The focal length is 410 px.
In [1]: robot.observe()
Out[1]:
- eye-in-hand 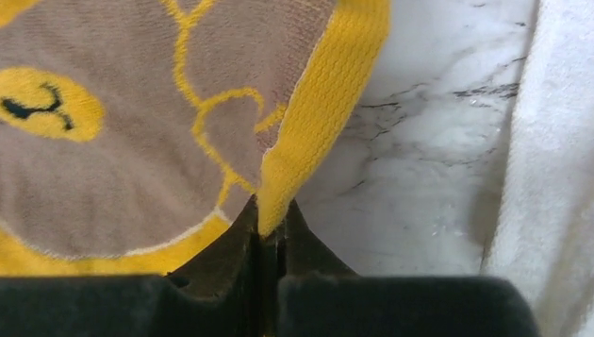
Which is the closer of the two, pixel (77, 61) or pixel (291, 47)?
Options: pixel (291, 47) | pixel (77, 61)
pixel (291, 47)
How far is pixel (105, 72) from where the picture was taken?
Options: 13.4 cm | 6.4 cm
13.4 cm
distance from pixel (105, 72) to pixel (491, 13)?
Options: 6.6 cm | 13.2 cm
13.2 cm
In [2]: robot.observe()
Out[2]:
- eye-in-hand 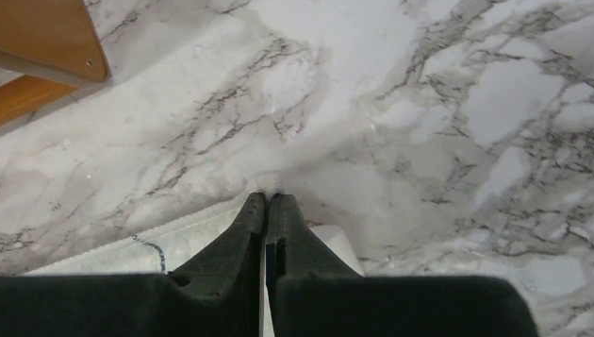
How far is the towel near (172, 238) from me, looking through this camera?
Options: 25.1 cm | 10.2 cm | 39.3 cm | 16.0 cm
25.1 cm
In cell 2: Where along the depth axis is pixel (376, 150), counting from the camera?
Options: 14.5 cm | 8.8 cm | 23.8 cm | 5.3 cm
23.8 cm
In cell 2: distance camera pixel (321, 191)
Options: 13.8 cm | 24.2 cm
24.2 cm
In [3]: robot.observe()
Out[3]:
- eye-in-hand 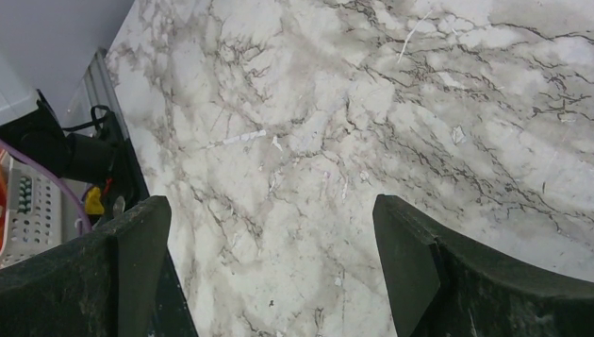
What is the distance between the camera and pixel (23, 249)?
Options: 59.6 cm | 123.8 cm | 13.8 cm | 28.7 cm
59.6 cm
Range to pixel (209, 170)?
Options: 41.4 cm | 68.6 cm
41.4 cm
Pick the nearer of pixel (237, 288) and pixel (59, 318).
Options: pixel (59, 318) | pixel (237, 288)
pixel (59, 318)
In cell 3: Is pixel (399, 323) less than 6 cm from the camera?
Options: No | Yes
No
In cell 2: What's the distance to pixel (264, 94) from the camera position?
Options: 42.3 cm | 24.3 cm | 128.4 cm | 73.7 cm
24.3 cm
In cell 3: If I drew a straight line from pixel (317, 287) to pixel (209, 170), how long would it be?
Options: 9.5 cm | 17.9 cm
17.9 cm
